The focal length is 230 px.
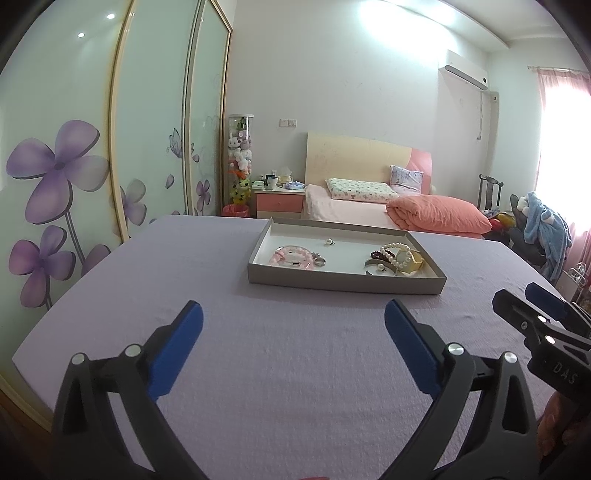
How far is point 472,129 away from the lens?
206.2 centimetres

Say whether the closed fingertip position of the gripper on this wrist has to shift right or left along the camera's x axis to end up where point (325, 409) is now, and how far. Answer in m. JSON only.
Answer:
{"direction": "right", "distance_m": 0.029}

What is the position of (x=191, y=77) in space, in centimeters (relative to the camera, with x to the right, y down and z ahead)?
(-71.1, -113.0, 114.2)

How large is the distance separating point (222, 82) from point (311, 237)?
220.0 centimetres

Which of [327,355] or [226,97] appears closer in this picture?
[327,355]

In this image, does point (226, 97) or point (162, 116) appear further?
point (226, 97)

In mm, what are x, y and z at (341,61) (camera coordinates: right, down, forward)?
(495, -1910, 1816)

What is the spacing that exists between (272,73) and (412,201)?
1862mm

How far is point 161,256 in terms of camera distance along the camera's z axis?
1.279 ft

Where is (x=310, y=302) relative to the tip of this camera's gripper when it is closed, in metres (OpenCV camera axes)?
(0.023, 0.051, 0.182)

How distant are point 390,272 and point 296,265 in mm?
174

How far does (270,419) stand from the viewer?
15.5cm

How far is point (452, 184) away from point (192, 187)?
2.957 metres

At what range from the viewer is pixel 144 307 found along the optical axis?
0.856 ft

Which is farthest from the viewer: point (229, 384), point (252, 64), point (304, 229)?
point (252, 64)

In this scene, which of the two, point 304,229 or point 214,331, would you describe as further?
point 304,229

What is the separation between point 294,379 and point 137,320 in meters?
0.216

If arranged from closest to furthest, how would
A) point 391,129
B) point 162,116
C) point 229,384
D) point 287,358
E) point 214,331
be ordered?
point 229,384 < point 287,358 < point 214,331 < point 162,116 < point 391,129

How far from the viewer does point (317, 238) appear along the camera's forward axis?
0.498 m

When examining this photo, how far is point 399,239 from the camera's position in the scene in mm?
500

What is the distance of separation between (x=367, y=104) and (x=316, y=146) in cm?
76.3

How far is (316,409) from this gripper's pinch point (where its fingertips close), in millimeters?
127

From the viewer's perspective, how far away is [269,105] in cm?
201.8

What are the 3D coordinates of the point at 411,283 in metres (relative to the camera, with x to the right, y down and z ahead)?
(0.184, 0.067, 0.319)

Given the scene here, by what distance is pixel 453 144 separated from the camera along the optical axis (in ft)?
7.090

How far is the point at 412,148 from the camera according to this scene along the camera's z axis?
2.172 metres

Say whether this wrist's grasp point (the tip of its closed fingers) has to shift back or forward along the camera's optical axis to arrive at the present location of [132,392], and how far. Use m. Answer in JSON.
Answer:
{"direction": "back", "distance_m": 0.092}
